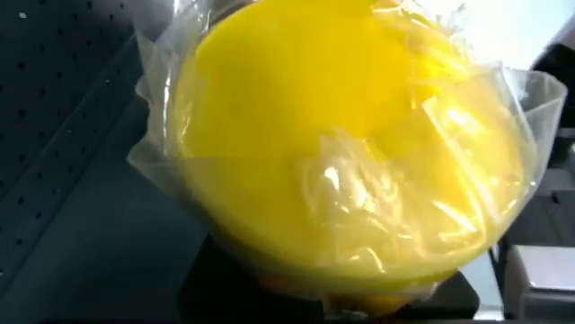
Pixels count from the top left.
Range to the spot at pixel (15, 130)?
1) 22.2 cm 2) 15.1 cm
1
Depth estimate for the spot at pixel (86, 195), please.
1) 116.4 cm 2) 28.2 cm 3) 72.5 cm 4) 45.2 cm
2
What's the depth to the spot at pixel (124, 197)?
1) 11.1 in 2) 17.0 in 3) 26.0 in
1
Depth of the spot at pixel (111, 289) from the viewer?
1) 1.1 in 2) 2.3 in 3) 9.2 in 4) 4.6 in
3
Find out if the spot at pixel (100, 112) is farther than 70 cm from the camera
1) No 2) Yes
1
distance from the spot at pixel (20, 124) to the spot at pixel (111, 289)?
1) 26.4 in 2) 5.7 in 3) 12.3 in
2
